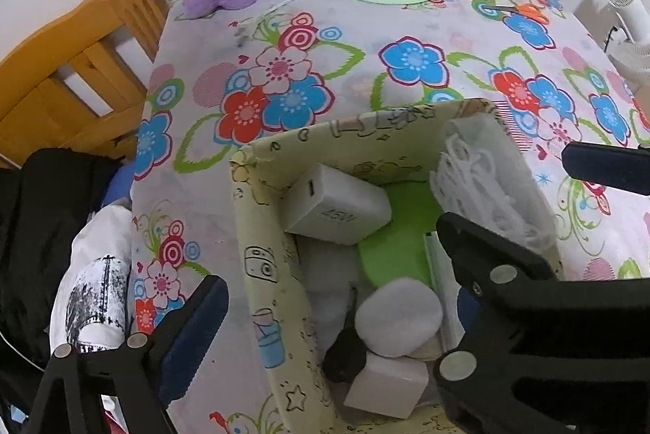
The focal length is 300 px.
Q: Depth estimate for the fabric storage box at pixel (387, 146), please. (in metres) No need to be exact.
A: ~0.18 metres
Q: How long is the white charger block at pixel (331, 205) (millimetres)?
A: ~70 millimetres
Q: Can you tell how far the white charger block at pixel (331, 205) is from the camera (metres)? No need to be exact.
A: ~0.17 metres
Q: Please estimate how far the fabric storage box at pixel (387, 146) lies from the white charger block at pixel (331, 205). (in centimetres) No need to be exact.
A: ~5 centimetres
